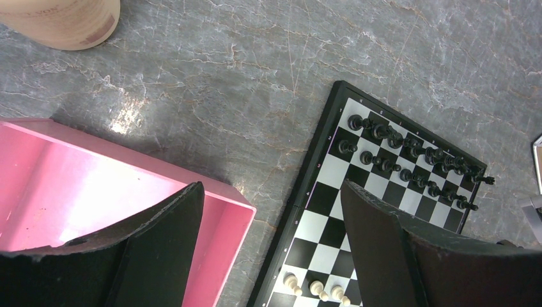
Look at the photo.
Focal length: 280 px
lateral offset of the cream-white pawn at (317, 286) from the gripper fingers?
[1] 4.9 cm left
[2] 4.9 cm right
[2] 4.9 cm right

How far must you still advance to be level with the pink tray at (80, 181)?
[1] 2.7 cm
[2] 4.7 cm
[2] 4.7 cm

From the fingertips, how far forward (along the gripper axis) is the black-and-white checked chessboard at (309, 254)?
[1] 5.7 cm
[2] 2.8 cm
[2] 2.8 cm

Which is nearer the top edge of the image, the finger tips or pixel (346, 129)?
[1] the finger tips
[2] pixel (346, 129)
[2] pixel (346, 129)

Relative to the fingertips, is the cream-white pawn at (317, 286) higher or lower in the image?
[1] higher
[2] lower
[2] lower

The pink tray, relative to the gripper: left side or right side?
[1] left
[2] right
[1] left

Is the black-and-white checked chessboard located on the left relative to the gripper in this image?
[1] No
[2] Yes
[1] No

